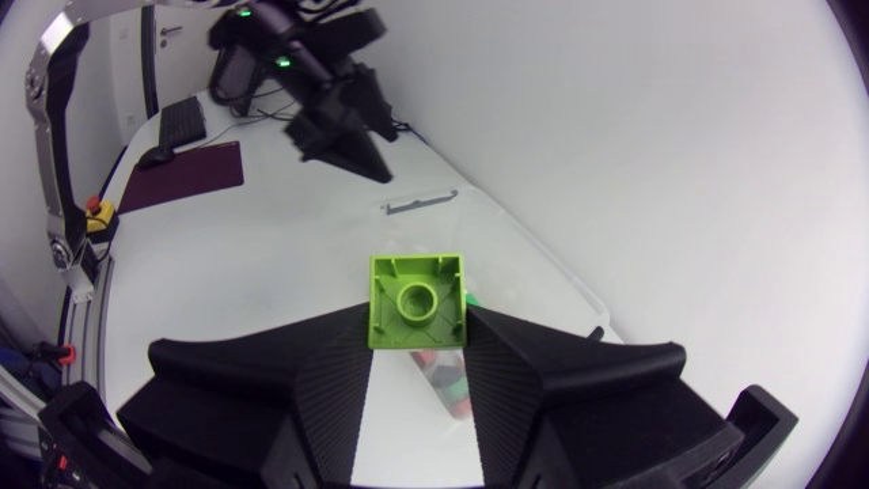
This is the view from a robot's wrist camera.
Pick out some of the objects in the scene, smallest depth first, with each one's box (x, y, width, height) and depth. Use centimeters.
1. clear plastic container: [372, 185, 249, 157]; 42.4 cm
2. dark red mouse pad: [118, 141, 126, 72]; 63.2 cm
3. black keyboard: [159, 96, 47, 53]; 76.3 cm

